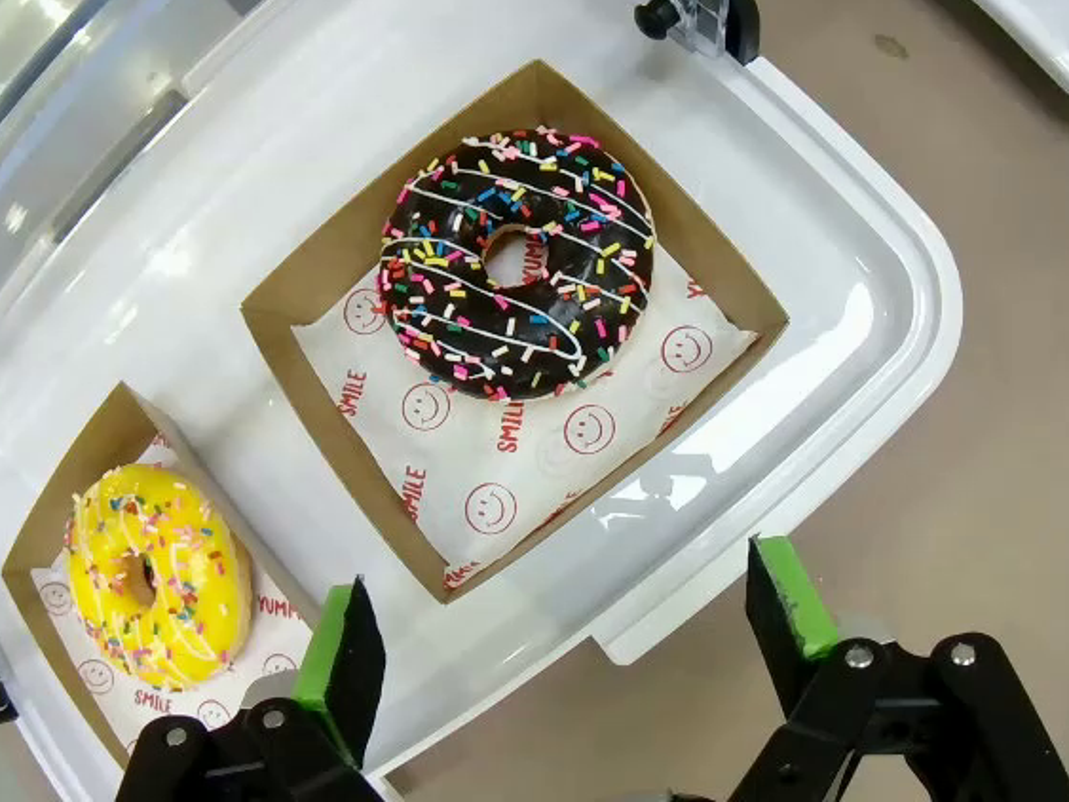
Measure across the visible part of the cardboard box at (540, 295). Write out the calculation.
True size ≈ 14.8 cm
Opposite edges: (331, 463), (676, 186)
Size in pixels = √((676 − 331)² + (463 − 186)²) = 442 px
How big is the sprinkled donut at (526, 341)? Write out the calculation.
True size ≈ 8.9 cm
Opposite edges: (502, 400), (529, 130)
Size in pixels = √((529 − 502)² + (400 − 130)²) = 271 px
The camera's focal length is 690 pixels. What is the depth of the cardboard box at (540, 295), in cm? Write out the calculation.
Distance from the camera = focal length × true size / size in pixels = 690 × 14.8 / 442 = 23.1 cm
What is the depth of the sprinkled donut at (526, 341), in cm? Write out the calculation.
Distance from the camera = focal length × true size / size in pixels = 690 × 8.9 / 271 = 22.7 cm
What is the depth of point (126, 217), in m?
0.288
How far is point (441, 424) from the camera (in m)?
0.241
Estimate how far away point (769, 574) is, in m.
0.119
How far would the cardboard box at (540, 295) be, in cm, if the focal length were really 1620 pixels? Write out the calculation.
Distance from the camera = focal length × true size / size in pixels = 1620 × 14.8 / 442 = 54.2 cm
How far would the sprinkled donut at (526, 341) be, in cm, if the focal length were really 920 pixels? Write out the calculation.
Distance from the camera = focal length × true size / size in pixels = 920 × 8.9 / 271 = 30.2 cm
